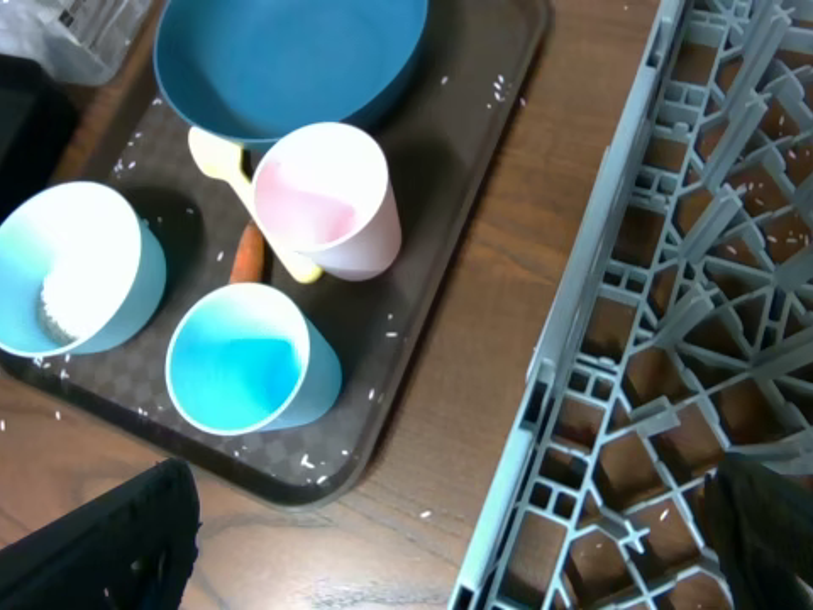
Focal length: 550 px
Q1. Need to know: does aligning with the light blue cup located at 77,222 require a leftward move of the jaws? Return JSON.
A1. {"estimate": true}

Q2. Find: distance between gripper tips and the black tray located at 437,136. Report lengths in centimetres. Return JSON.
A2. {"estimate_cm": 33.2}

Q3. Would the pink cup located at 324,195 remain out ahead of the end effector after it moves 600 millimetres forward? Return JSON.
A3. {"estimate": false}

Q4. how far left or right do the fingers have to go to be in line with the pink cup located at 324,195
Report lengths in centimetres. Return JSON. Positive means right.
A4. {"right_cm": -7.5}

